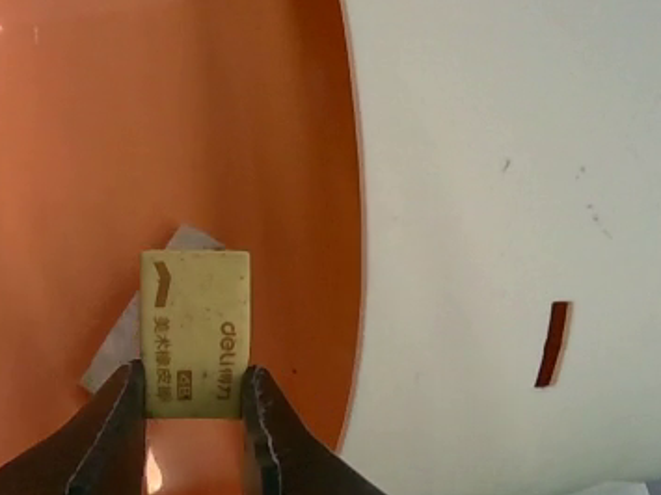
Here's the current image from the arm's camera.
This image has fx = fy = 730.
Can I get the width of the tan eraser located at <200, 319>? 2.1 cm
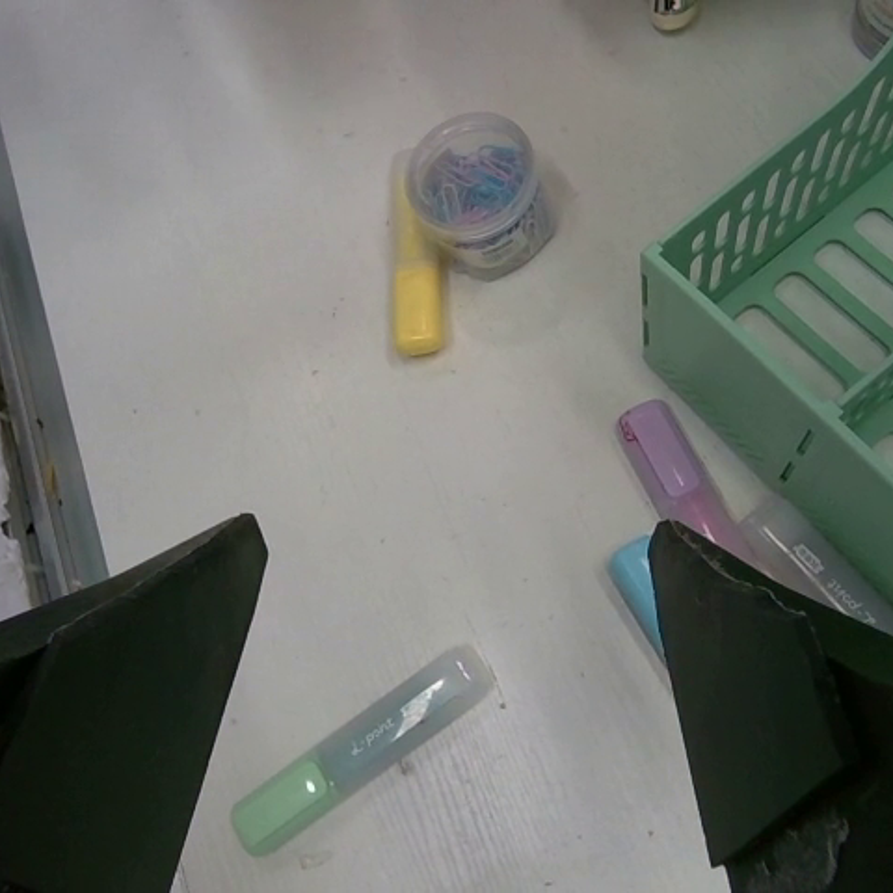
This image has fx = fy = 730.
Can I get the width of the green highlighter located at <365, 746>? 2.4 cm
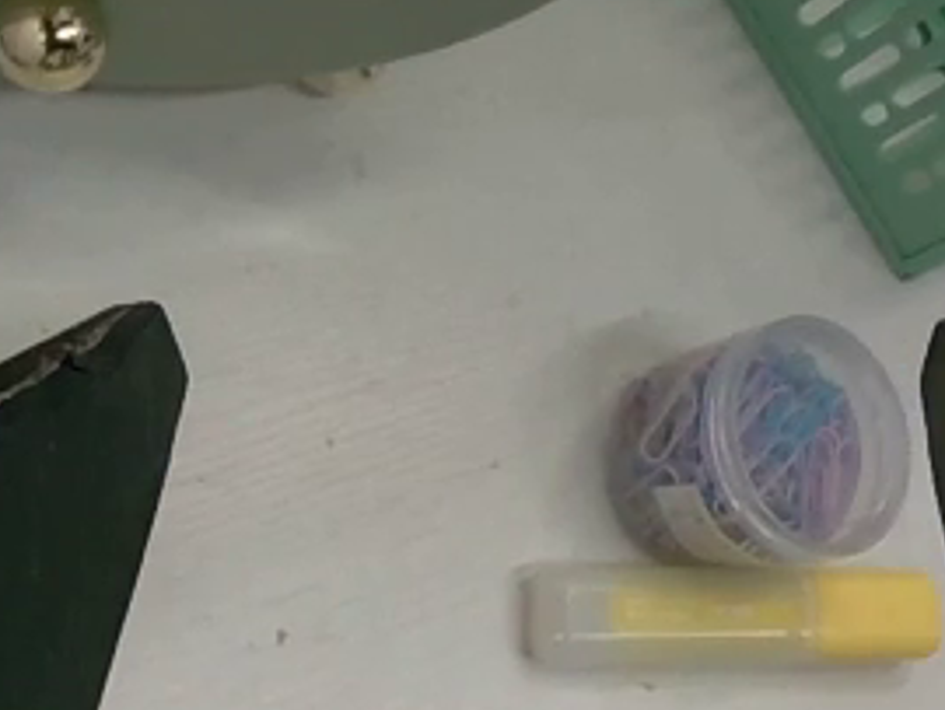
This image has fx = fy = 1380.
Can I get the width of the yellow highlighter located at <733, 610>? 2.4 cm
